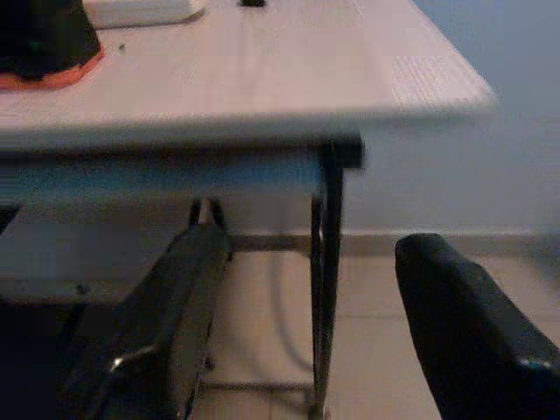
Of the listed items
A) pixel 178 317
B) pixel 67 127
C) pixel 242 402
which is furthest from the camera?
pixel 242 402

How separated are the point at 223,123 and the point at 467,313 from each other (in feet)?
0.629

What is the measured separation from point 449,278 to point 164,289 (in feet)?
0.191

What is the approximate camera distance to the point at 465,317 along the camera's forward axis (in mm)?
65

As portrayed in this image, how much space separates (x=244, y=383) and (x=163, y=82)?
2.340 ft

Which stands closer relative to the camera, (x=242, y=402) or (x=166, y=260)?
(x=166, y=260)

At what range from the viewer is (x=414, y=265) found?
0.092m

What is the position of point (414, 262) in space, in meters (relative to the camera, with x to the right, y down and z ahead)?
(0.034, 0.014, 0.092)

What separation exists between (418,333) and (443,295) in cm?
1.4

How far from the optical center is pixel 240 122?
22.8cm

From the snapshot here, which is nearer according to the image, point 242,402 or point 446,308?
point 446,308

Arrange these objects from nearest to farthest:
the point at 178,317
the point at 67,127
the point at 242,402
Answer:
the point at 178,317 → the point at 67,127 → the point at 242,402

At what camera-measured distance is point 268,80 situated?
0.262 metres

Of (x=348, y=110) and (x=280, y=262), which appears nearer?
(x=348, y=110)

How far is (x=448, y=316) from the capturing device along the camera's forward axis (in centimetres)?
7.1

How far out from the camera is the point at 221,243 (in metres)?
0.096

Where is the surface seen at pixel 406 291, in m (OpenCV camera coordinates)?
(0.033, 0.022, 0.094)

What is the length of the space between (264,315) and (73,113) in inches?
26.84

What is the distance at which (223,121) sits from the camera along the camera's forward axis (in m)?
0.227

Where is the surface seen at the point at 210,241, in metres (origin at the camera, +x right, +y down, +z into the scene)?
(-0.018, 0.008, 0.088)

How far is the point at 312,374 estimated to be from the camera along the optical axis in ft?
2.564

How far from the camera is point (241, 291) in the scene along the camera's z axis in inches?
33.92
